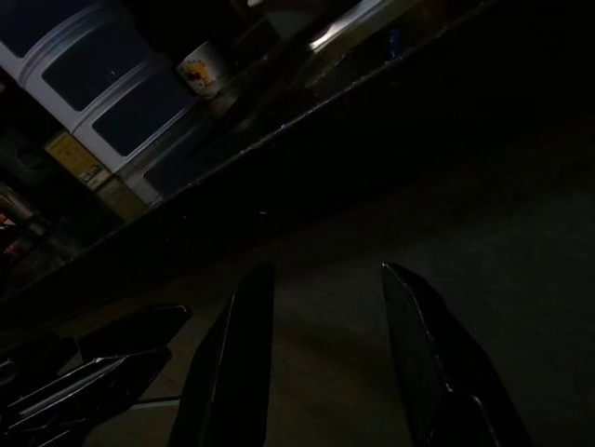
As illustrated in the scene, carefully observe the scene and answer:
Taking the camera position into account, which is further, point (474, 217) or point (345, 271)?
point (345, 271)

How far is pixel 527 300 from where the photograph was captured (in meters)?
0.214

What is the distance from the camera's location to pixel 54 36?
585 mm

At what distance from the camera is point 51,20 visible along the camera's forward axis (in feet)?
1.904

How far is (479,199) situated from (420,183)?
0.028m

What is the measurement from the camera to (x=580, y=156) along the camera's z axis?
0.152 m

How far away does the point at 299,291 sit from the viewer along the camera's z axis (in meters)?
0.265

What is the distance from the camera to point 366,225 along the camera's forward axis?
0.207 meters

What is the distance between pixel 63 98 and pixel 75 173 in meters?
0.326

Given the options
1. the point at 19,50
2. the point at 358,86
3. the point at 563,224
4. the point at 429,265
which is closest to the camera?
the point at 358,86

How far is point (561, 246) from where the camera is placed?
18.4cm

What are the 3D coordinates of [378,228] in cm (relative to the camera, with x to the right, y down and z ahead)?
(4.4, 0.6, 20.6)

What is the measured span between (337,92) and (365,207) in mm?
72

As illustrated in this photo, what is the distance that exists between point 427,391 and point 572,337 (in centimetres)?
21.4

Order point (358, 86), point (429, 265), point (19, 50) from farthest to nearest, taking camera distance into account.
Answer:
point (19, 50) → point (429, 265) → point (358, 86)

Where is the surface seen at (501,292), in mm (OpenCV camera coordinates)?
(117, 43, 215)

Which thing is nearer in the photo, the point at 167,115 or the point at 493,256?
the point at 493,256

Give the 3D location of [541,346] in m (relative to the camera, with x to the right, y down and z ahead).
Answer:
(0.155, 0.082, 0.239)

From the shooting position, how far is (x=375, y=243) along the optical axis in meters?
0.214

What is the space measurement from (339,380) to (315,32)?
49.3 centimetres

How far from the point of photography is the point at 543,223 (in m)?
0.178

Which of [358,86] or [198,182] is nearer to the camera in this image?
[358,86]

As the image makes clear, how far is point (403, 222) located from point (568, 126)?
81mm
